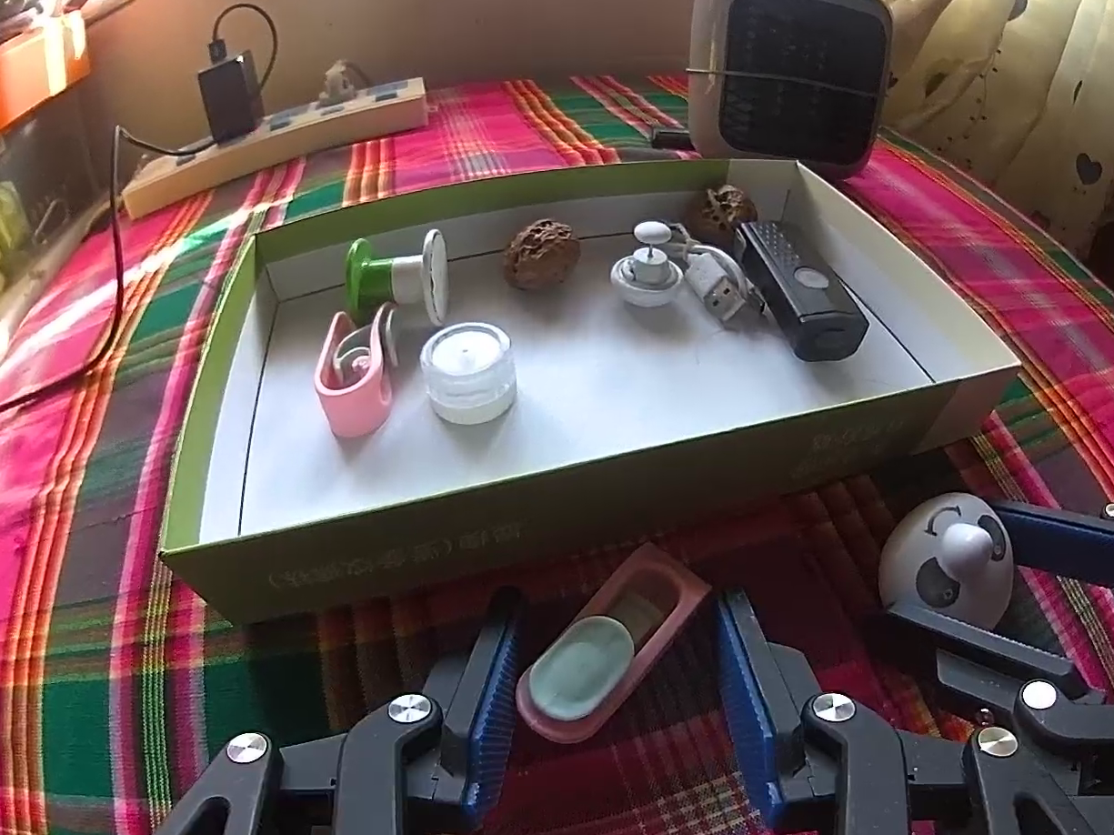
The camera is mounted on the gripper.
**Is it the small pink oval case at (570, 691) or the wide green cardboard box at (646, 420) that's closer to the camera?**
small pink oval case

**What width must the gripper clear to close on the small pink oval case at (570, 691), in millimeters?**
17

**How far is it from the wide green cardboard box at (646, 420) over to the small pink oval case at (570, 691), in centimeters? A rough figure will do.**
9

